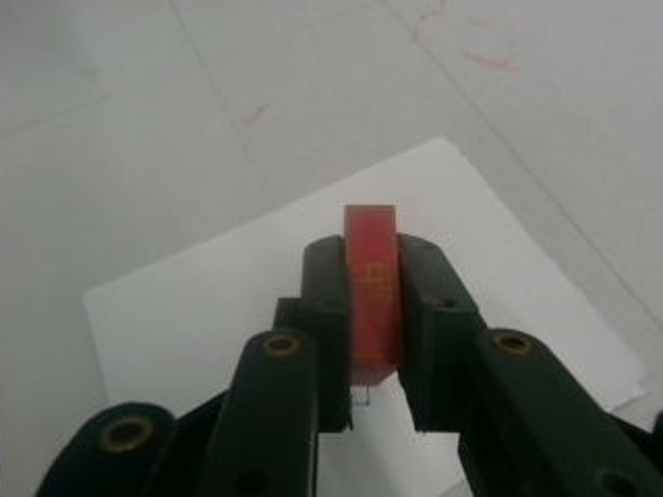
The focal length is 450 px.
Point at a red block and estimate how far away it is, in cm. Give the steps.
Location: (369, 220)
Edges: (368, 207), (378, 384)
Apparent size = √((378 − 368)² + (384 − 207)²) = 177 px
Physical size ≈ 4.0 cm
Depth = focal length × physical size / apparent size = 450 × 4.0 / 177 = 10.2 cm
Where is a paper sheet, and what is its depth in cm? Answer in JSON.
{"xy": [175, 315], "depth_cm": 14.8}
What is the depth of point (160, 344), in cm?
14.4
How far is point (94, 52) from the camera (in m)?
0.21
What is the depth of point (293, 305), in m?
0.09
